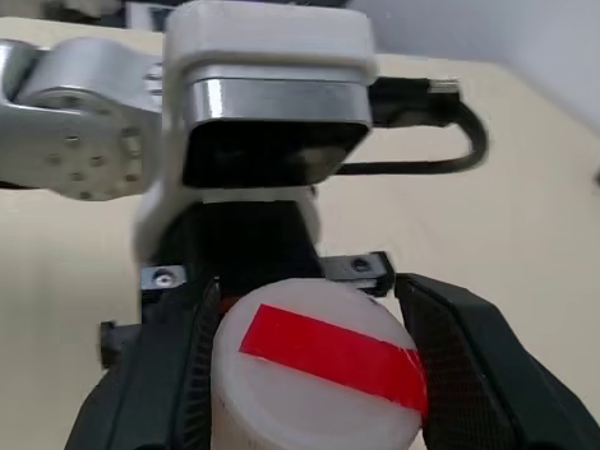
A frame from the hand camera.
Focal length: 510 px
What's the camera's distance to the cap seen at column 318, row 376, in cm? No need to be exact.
I'd say 8 centimeters.
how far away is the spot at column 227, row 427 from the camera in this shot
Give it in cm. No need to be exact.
Close to 8 centimeters.
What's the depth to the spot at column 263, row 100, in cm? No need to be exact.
The spot at column 263, row 100 sits about 10 centimeters away.
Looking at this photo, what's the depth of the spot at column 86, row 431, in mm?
It's 59 millimeters away.
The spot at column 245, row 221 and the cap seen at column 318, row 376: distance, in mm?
72 millimeters or so.
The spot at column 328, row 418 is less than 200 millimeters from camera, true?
Yes
